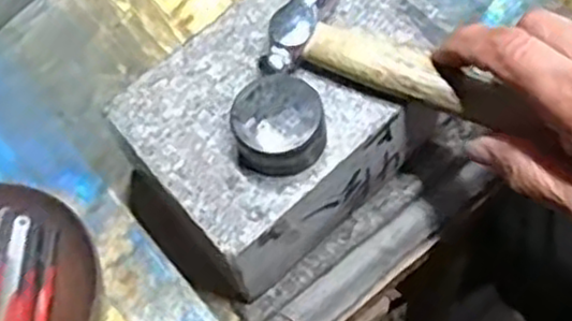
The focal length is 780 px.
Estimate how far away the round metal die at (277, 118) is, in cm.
32.2
